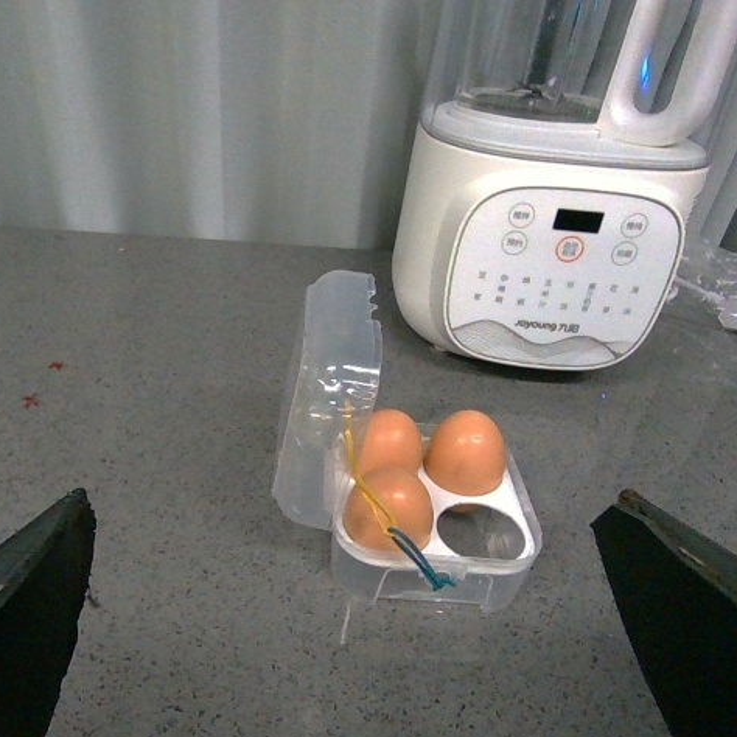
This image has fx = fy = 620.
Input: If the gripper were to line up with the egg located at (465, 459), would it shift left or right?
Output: Hmm, right.
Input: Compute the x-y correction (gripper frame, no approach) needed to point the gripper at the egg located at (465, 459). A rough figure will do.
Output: It's 0.08 metres to the right and 0.12 metres down in the gripper's frame.
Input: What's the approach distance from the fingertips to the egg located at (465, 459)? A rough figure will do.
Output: Something like 0.18 metres.
